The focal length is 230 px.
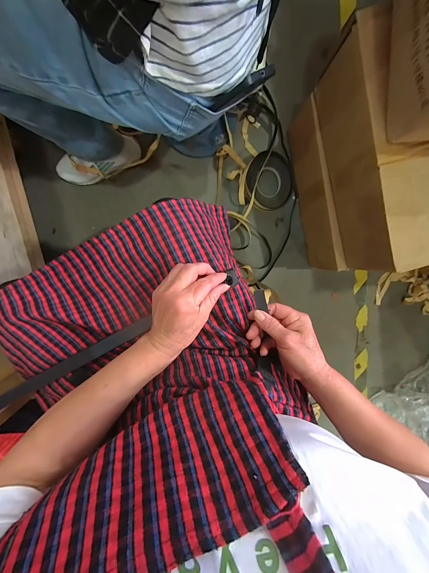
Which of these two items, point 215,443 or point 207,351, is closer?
point 215,443

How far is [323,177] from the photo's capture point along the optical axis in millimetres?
587

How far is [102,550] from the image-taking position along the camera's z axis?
0.130 meters

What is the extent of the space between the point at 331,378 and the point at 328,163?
0.510 metres

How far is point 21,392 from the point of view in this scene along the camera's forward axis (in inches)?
14.21

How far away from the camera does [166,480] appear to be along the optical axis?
0.526ft

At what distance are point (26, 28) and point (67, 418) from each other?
453mm

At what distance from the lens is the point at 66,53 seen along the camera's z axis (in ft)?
0.964

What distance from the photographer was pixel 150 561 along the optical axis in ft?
0.410

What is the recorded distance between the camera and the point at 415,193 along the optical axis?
0.429 meters

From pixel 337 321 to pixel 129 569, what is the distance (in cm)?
84.3

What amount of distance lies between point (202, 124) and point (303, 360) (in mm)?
377

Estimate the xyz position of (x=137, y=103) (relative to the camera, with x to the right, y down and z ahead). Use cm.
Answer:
(-10.9, -25.9, 33.0)

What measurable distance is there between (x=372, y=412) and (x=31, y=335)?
1.540 ft

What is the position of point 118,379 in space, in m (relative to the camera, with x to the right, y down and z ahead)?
(-0.105, 0.102, 0.255)

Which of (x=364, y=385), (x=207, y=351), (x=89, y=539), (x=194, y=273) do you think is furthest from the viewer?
(x=364, y=385)

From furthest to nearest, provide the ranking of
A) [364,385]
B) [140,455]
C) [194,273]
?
[364,385], [194,273], [140,455]

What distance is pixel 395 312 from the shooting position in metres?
0.816

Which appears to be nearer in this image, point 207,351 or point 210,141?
point 207,351

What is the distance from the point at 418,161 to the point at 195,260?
18.09 inches

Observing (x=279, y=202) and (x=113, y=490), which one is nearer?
(x=113, y=490)

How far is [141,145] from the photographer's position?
2.304 feet

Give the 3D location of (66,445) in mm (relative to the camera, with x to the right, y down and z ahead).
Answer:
(-144, 155, 226)
